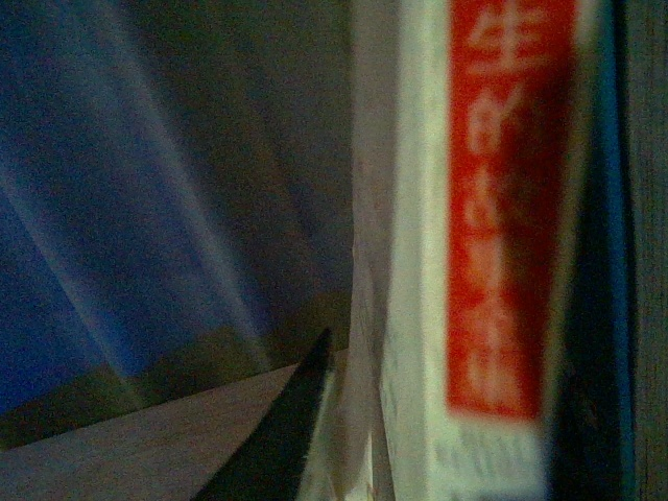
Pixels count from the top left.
The camera is separated from the spot at (507,111) by 0.061 metres.
As far as I can tell, the spot at (67,149) is 0.313 metres from the camera.
The estimated depth of the spot at (130,456) from the camera is 0.266 metres.
From where the picture was taken, the spot at (479,173) is about 0.063 metres away.
